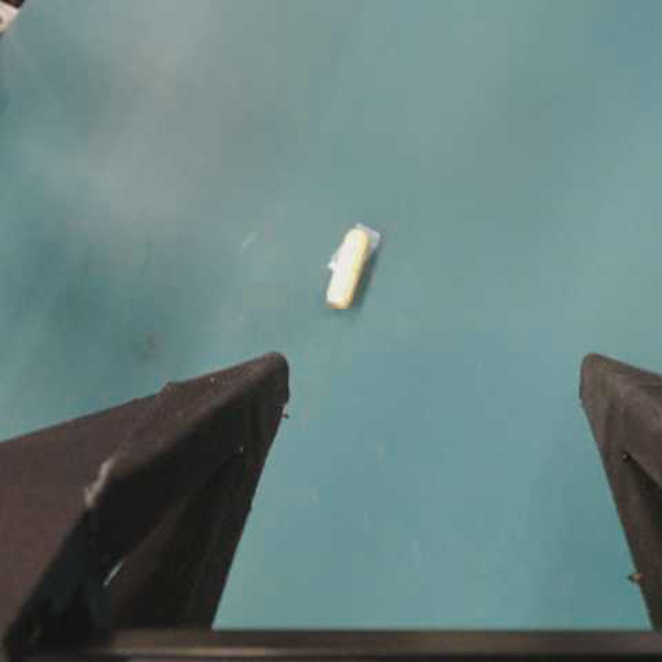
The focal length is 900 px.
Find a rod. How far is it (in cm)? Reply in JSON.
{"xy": [349, 266], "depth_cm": 28.7}
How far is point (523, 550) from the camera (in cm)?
28.3
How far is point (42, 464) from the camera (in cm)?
8.8
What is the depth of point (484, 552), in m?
0.281
